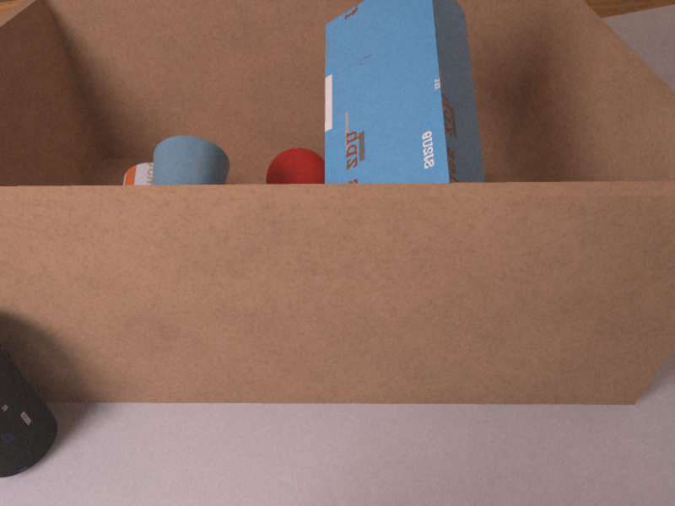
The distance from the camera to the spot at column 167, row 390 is 445 millimetres.
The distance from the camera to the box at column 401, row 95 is 355 millimetres.
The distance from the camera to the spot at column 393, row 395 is 443 millimetres.
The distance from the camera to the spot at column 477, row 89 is 665 millimetres.
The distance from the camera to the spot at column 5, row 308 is 376 millimetres.
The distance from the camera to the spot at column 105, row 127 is 711 millimetres.
